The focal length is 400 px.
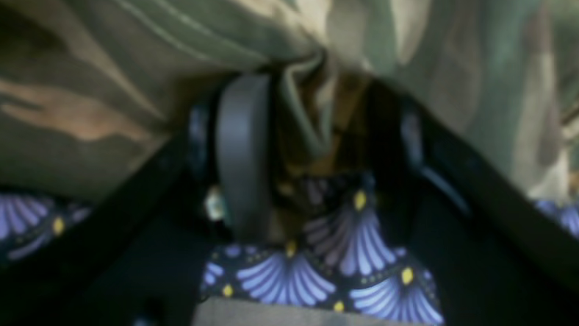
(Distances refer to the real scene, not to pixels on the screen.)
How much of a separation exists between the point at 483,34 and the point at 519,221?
50 millimetres

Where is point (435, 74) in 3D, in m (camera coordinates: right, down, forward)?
(0.036, -0.022, 0.095)

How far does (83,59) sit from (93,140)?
0.021 meters

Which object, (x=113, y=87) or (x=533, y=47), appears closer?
(x=533, y=47)

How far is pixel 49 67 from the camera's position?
10.9 centimetres

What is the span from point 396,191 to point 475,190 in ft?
0.063

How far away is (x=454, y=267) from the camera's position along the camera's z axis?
7.4 cm

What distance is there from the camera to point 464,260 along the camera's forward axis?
0.070 m

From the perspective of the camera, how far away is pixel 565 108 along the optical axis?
9.2cm

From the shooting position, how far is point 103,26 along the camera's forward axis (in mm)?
102

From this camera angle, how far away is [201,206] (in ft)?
0.280

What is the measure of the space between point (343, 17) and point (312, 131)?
0.030 m

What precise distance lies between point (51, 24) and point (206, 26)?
41mm

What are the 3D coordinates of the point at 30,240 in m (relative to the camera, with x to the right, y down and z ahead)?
(-0.069, 0.020, 0.114)

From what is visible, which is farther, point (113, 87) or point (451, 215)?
point (113, 87)

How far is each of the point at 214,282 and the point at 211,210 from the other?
1.46 inches

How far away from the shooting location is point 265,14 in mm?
95

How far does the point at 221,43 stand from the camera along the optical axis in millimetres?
99

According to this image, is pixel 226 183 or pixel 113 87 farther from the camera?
pixel 113 87

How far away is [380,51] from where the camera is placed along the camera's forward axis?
0.095 meters

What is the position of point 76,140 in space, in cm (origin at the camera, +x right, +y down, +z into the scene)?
(-5.7, -0.6, 11.2)
